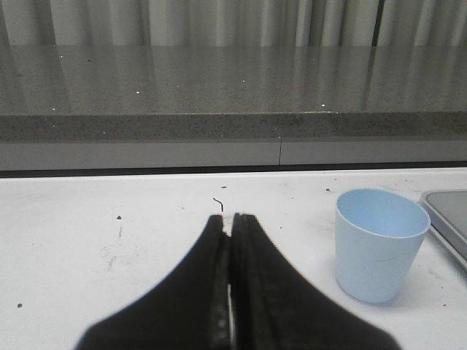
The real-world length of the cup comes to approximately 4.0 in.
